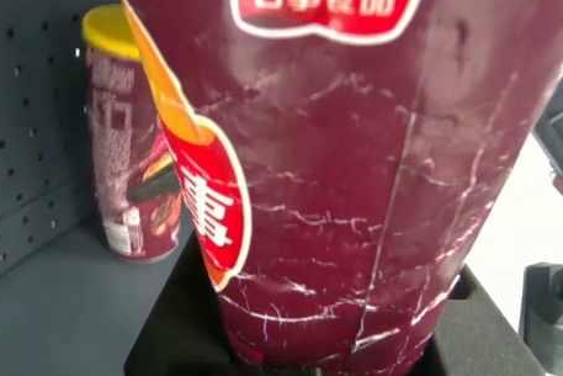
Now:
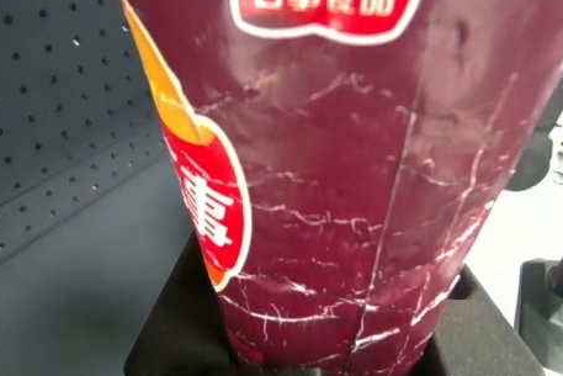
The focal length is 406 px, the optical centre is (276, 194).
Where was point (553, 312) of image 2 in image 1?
[558, 317]
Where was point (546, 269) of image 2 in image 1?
[550, 273]
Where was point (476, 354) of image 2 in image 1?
on the gripper
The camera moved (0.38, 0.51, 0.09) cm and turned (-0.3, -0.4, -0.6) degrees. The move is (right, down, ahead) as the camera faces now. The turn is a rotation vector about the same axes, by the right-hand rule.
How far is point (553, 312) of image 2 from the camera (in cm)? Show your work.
Same point in image 1: (558, 317)
Lens distortion: small
Corrected for the turn = (558, 317) rotated by (0.3, 0.4, 0.6) degrees = (560, 318)
Disparity in x = 560 − 553 = 7 px, too small to triangulate
Estimated depth ≈ 50.0 cm
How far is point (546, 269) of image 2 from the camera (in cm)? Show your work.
Same point in image 1: (550, 273)
Lens distortion: small
Corrected for the turn = (550, 273) rotated by (0.3, 0.4, 0.6) degrees = (553, 274)
Disparity in x = 553 − 546 = 7 px, too small to triangulate
Estimated depth ≈ 55.0 cm
